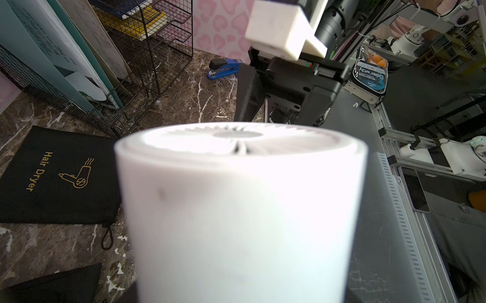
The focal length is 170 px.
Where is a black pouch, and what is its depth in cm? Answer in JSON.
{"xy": [59, 179], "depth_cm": 39.7}
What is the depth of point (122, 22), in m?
0.48
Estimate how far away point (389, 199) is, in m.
0.58
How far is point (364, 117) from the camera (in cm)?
73.8
